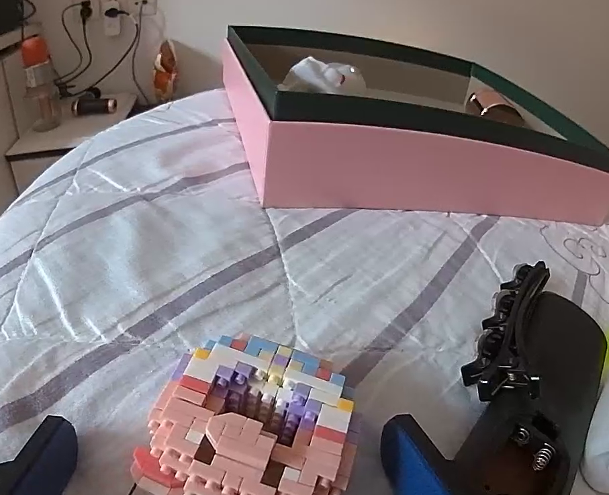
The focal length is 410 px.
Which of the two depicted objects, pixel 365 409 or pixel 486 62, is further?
pixel 486 62

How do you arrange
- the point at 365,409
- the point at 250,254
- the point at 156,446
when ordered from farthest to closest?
the point at 250,254
the point at 365,409
the point at 156,446

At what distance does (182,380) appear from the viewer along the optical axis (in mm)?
95

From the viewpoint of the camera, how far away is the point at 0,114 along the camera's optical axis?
785 mm

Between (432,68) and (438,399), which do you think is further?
(432,68)

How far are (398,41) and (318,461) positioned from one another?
55.39 inches

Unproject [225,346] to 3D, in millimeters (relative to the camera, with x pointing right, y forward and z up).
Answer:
(-21, 108, -26)

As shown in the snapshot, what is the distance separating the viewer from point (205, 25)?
43.34 inches

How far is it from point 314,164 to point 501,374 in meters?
0.124

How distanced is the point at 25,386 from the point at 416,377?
0.420 feet

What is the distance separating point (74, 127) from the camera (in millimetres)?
939

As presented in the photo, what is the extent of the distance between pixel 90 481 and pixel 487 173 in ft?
0.776

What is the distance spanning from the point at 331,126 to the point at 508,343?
0.388 feet

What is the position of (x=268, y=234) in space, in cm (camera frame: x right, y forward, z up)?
(-1.6, 18.3, 0.6)

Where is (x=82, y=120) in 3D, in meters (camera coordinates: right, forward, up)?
(-0.576, 0.969, 0.365)

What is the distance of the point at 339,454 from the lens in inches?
3.48

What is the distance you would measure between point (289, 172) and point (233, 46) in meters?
0.156

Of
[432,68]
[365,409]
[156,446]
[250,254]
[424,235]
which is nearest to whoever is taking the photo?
[156,446]

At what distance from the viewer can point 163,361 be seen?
0.390 ft

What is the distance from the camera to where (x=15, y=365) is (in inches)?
4.14

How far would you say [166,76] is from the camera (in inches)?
42.76

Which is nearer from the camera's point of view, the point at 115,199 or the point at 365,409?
the point at 365,409

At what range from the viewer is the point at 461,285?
17.7 centimetres
